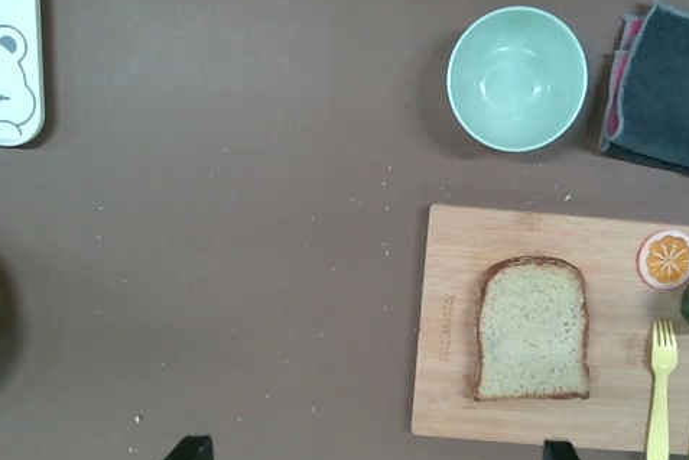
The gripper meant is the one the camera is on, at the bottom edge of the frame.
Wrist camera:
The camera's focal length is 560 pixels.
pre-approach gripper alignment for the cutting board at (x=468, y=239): 6.2 cm to the right; 2.6 cm up
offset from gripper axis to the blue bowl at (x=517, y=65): 10.5 cm to the right; 18.7 cm up
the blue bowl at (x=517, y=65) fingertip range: 43.0 cm
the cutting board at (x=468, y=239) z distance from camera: 54.2 cm
